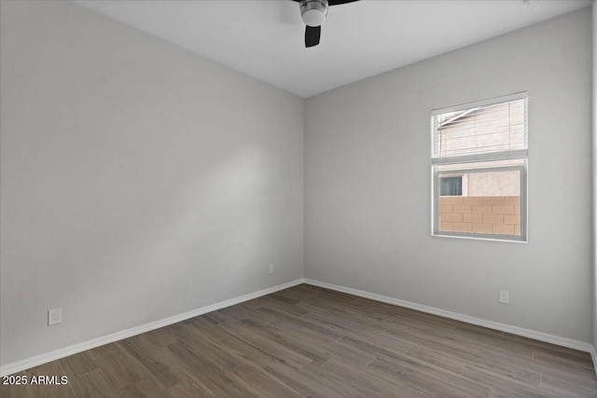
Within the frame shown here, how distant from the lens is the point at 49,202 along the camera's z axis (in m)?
2.38

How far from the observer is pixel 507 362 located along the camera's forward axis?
2.36 m

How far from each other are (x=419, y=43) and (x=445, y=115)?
79 centimetres

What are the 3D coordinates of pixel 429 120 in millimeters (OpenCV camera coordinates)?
(1431, -856, 3396)

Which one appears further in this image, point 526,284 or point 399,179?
point 399,179

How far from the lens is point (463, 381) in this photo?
2117 millimetres

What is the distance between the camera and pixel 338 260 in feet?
14.0

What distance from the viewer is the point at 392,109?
3.70 metres

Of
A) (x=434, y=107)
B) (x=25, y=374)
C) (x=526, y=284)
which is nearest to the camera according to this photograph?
(x=25, y=374)

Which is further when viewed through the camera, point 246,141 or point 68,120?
point 246,141

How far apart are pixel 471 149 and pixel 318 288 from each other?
259 centimetres

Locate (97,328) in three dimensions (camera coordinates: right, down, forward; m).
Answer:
(-1.68, 1.09, 2.61)

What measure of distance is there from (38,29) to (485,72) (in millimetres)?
3826

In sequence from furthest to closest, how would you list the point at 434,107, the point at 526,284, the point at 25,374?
the point at 434,107 > the point at 526,284 > the point at 25,374

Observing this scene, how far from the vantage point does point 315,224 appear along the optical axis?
14.9 ft

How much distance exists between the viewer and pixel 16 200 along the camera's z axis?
2230mm

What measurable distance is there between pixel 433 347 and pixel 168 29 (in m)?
3.66

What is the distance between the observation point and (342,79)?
4004mm

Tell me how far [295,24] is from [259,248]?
101 inches

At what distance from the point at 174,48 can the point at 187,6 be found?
69 cm

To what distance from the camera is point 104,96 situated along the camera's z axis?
8.73ft

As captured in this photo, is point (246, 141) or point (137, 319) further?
point (246, 141)

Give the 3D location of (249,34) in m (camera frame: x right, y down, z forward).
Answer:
(-0.47, -1.57, 2.96)
